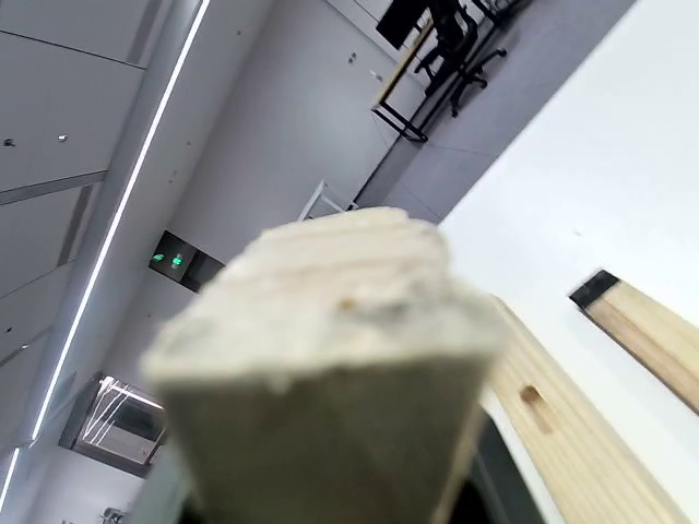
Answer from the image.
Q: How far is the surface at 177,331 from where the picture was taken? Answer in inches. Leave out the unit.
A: 2.0
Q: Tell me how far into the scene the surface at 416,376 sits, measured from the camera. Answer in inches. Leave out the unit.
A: 1.8
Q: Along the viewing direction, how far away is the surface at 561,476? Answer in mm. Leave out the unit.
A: 182
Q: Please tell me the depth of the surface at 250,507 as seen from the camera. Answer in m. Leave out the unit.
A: 0.053
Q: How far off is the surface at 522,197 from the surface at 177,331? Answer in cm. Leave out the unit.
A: 40.6
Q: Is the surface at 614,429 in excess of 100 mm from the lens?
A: yep
